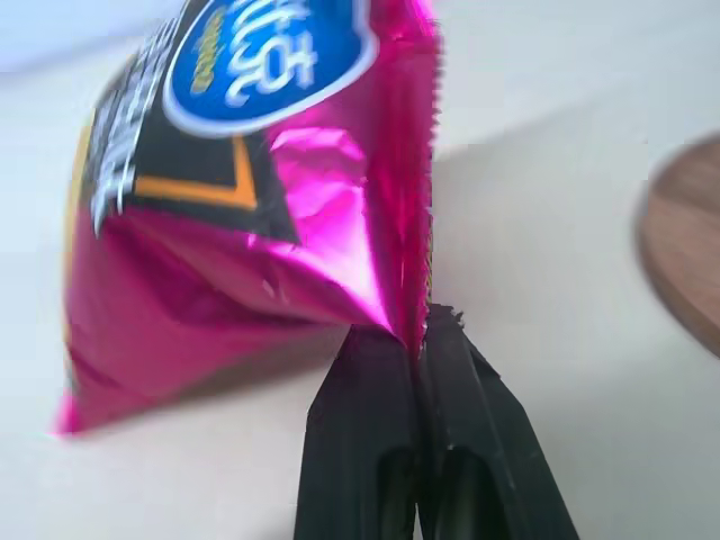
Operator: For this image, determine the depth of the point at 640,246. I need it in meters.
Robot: 0.17 m
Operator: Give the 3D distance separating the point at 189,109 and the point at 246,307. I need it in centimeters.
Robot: 5 cm
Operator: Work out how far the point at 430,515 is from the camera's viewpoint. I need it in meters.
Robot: 0.07 m
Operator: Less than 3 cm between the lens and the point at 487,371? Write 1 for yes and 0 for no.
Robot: 0
